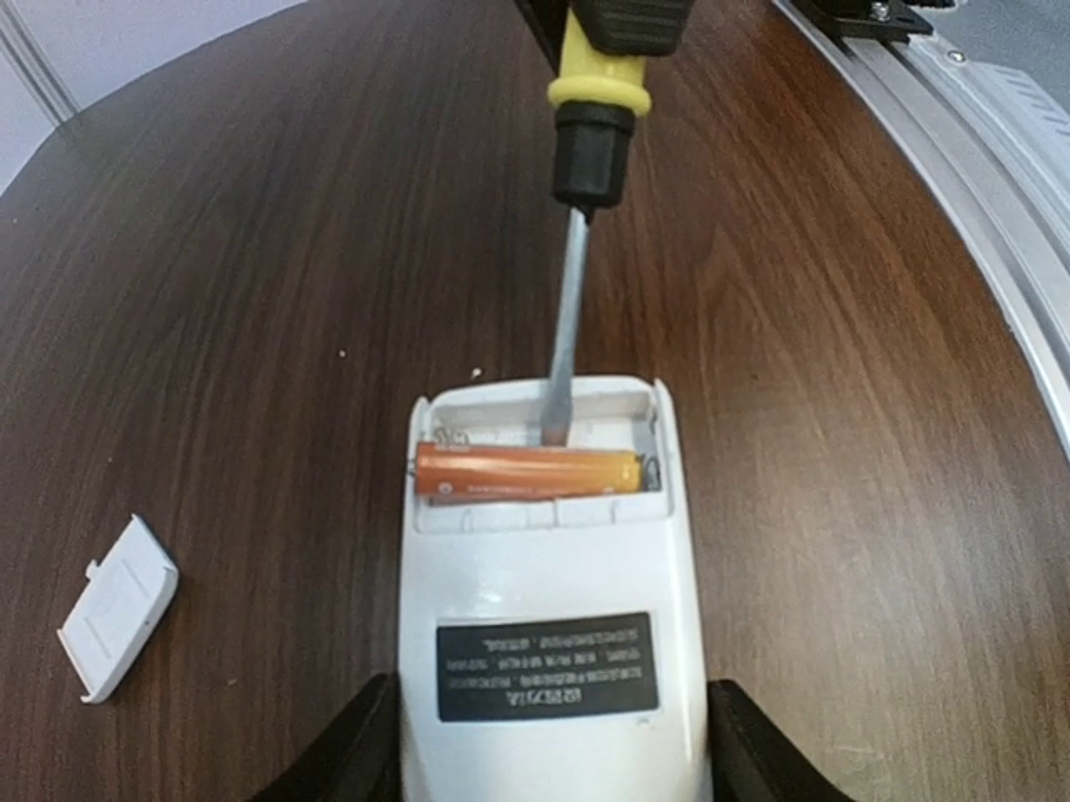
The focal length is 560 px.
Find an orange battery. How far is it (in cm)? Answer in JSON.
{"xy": [452, 472], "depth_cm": 10.3}
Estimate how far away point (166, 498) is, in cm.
13.8
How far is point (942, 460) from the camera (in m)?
0.111
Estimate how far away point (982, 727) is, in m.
0.081
